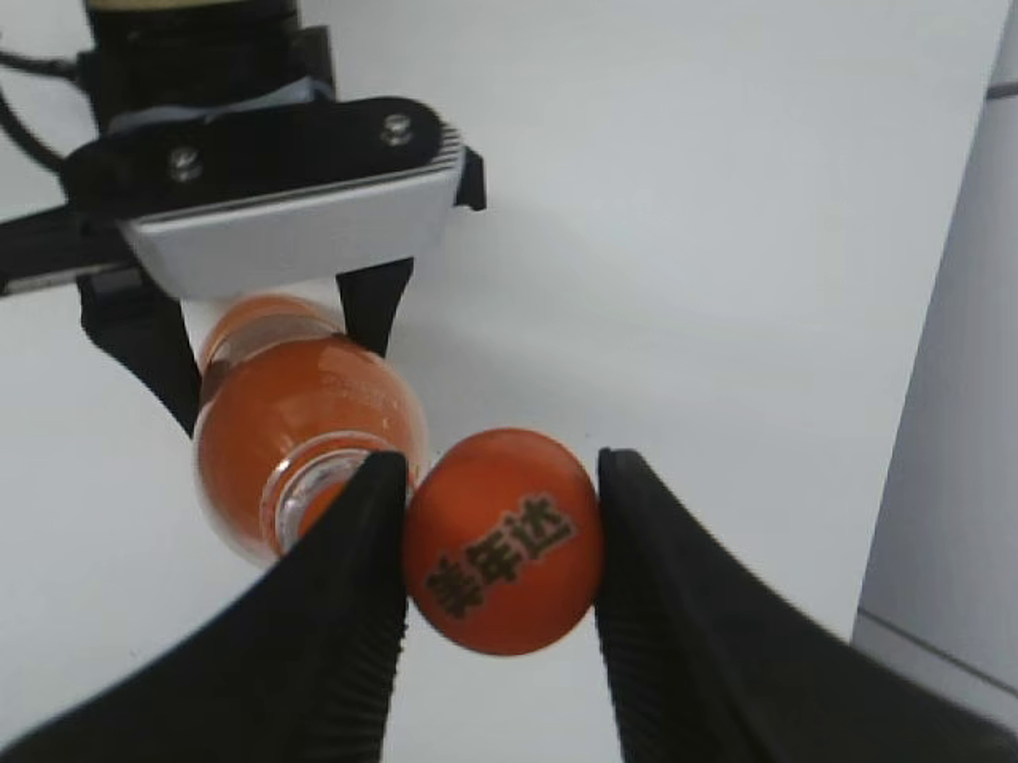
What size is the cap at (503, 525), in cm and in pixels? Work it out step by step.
Real size ~ 3.1 cm
Edges: (503, 428), (503, 655)
Apparent size = 655 - 428 = 227 px
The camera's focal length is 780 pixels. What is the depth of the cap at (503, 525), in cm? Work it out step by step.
Distance = focal length * real size / apparent size = 780 * 3.1 / 227 = 10.7 cm
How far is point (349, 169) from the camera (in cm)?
17.1
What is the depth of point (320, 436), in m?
0.175
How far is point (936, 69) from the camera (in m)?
0.489
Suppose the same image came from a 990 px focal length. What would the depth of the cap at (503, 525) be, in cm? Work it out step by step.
Distance = focal length * real size / apparent size = 990 * 3.1 / 227 = 13.5 cm
